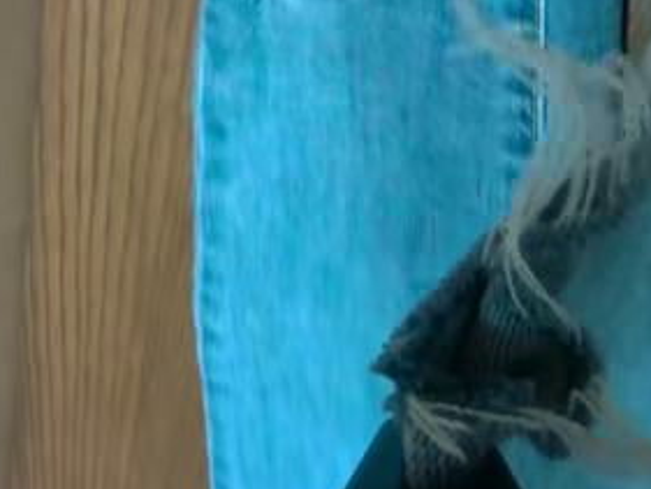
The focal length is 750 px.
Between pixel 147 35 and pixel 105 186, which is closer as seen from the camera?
pixel 147 35

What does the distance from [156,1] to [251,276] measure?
10.1cm

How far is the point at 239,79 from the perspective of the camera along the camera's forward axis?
0.807 ft

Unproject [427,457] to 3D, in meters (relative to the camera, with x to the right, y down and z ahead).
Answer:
(0.011, 0.023, 0.081)

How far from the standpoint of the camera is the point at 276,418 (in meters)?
0.310

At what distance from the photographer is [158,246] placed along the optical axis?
1.010 feet

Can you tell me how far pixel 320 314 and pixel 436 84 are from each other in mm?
100

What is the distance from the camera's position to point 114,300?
13.35 inches

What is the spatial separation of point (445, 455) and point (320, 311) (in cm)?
18.9

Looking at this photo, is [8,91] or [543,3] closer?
[543,3]

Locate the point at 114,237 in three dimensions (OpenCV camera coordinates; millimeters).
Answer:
(-84, -4, 320)

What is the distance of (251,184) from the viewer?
262 mm

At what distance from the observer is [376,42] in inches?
8.27

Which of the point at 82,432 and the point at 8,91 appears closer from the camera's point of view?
the point at 8,91

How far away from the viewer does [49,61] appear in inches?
11.66

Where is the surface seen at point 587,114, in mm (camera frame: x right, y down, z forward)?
(66, -33, 181)

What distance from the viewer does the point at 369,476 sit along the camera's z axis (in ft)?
0.255

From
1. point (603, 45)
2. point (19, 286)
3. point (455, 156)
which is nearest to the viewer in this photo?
point (603, 45)

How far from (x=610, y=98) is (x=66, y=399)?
0.318 metres

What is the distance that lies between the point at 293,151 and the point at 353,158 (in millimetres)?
23

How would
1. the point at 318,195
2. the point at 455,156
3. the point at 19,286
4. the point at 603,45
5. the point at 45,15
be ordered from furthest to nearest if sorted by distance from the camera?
the point at 19,286, the point at 45,15, the point at 318,195, the point at 455,156, the point at 603,45

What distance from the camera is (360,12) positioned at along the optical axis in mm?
209
